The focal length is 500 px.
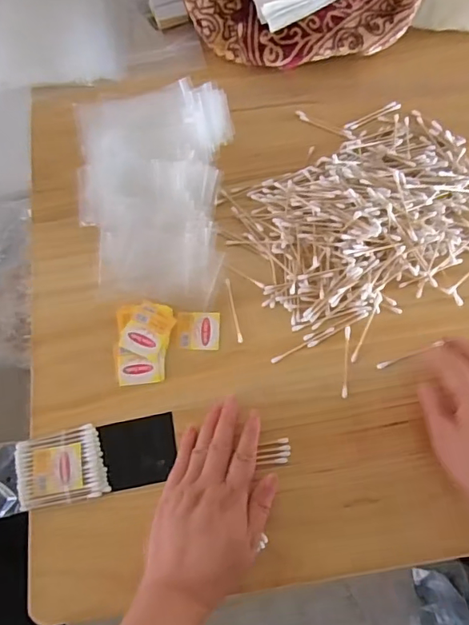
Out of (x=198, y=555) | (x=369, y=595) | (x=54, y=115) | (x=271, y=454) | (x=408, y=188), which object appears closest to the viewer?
(x=198, y=555)

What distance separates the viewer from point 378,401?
476 millimetres

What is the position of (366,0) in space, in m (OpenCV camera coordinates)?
(0.159, -0.376, 0.599)

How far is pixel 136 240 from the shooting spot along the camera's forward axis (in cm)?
52.4

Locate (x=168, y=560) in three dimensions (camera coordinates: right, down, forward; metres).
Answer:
(-0.052, 0.195, 0.390)

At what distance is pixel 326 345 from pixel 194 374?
135mm

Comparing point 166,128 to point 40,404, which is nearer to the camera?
point 40,404

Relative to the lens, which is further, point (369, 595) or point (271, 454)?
point (369, 595)

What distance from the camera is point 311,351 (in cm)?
49.7

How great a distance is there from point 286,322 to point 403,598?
65.8 cm

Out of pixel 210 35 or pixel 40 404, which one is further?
pixel 210 35

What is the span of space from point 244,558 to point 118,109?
481mm

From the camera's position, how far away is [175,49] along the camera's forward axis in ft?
2.08

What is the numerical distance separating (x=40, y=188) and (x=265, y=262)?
10.50 inches

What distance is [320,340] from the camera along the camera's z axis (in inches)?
19.71

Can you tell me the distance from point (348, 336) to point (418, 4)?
1.395 ft

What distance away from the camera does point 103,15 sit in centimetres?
61.7

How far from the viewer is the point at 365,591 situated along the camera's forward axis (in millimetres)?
878

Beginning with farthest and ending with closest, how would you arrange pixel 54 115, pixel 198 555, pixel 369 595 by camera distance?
pixel 369 595, pixel 54 115, pixel 198 555

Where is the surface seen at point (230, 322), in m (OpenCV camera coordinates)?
(-0.004, 0.010, 0.509)

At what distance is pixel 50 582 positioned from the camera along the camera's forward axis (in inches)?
16.76

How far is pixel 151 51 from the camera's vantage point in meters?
0.63

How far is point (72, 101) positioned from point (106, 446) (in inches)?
16.28
